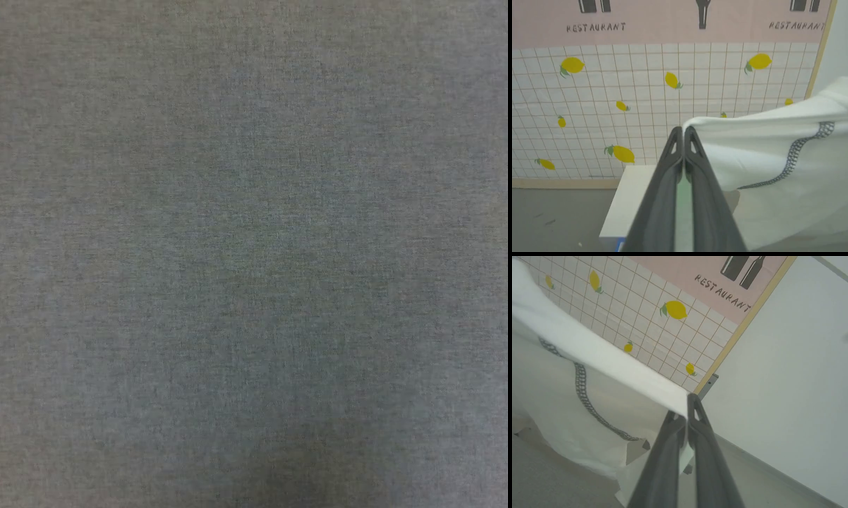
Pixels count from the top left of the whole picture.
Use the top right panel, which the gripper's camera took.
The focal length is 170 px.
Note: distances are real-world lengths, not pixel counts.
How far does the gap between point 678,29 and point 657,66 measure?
0.122 metres

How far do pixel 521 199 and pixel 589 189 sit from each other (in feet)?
1.002

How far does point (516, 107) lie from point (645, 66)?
488 millimetres

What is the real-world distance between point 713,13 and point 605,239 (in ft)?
2.308

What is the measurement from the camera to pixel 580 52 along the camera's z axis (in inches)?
19.79

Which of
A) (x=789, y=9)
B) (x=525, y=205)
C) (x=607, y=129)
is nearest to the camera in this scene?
(x=789, y=9)

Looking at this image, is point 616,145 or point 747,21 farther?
point 616,145

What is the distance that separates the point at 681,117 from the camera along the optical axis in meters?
0.618

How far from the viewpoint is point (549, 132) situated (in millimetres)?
634

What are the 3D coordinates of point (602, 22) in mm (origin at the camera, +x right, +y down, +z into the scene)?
(-217, -292, 467)

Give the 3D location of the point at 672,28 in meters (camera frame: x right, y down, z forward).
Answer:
(-0.023, -0.280, 0.483)

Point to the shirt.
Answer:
[806,167]

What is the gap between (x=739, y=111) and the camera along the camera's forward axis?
2.011ft

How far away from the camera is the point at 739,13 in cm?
47.0

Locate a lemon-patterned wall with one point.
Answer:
(593,104)

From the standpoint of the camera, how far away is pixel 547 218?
0.672m

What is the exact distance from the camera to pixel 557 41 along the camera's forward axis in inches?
19.02

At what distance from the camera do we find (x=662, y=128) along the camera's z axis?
63.7 cm

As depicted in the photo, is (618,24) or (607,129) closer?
(618,24)
